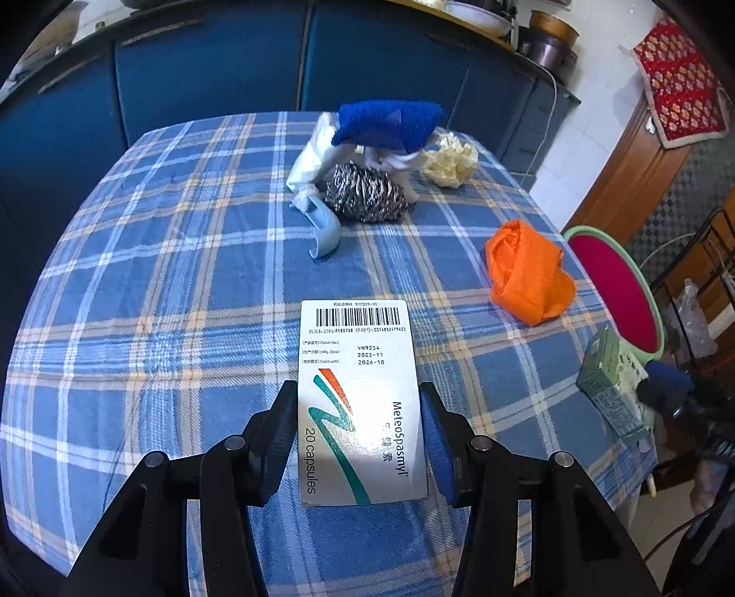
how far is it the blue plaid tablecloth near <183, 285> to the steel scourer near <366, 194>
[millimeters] Roughly 137 mm.
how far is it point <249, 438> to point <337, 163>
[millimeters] Roughly 185 mm.
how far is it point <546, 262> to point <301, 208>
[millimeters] Roughly 188 mm.
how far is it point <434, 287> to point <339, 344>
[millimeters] Roughly 96 mm.
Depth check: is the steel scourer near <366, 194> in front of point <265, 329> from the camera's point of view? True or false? False.
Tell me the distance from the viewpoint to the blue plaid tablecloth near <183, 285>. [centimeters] Maybe 15.6 cm.
